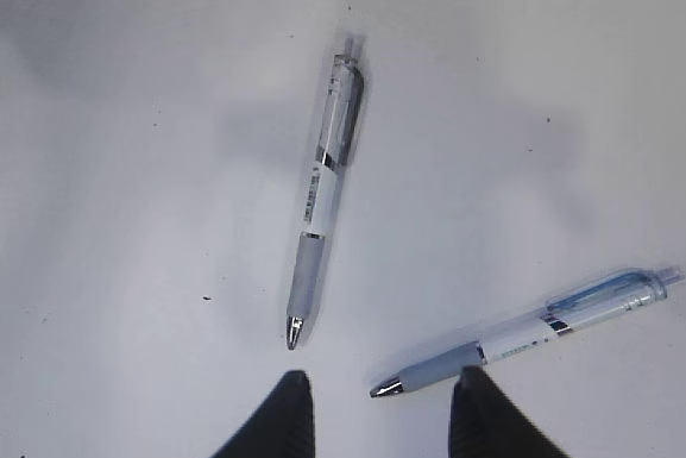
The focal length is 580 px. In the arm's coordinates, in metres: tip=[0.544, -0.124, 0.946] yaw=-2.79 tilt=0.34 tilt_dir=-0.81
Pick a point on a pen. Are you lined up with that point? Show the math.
Pen: pixel (627, 290)
Where the gripper would land: (417, 279)
Offset right in the picture ≈ 0.093 m
Offset up in the picture ≈ -0.003 m
Picture right, in the arm's axes = (cos(yaw), sin(yaw)) = (cos(-2.79), sin(-2.79)) = (-0.939, -0.344)
Picture up, in the arm's axes = (-sin(yaw), cos(yaw)) = (0.344, -0.939)
Move = offset right · picture right + offset up · picture up = 0.093 · (-0.939, -0.344) + (-0.003) · (0.344, -0.939) = (-0.088, -0.029) m
Goal = tip + move = (0.544, -0.124) + (-0.088, -0.029) = (0.456, -0.153) m
Distance to move = √((-0.088)² + (-0.029)²) = 0.093 m
Lined up (within 0.02 m)? 0.093 ≥ 0.02, so no
